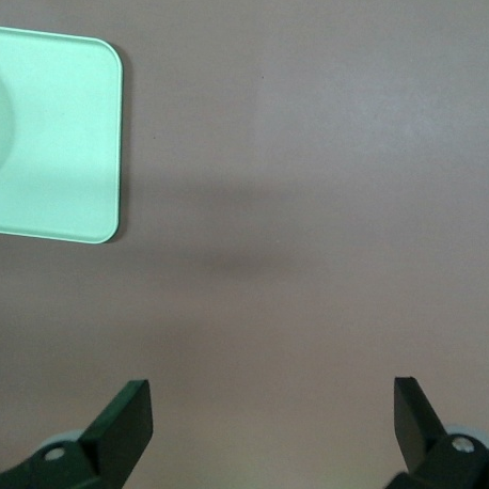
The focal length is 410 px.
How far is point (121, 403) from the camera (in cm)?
12.9
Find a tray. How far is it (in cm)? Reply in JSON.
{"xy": [45, 178], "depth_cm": 55.7}
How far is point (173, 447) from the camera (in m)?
0.65
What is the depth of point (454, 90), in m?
0.53
